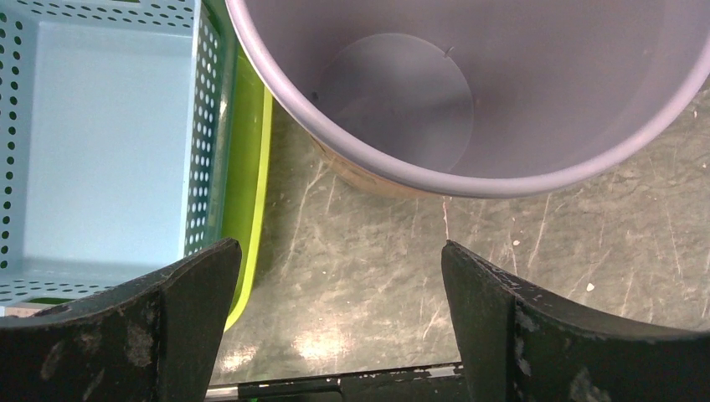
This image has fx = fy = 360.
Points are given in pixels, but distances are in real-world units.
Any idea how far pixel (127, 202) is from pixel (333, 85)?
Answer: approx. 26.3 centimetres
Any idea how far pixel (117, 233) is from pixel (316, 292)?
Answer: approx. 22.3 centimetres
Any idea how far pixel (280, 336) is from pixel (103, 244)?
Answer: approx. 21.5 centimetres
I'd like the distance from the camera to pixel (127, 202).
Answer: approx. 38.2 centimetres
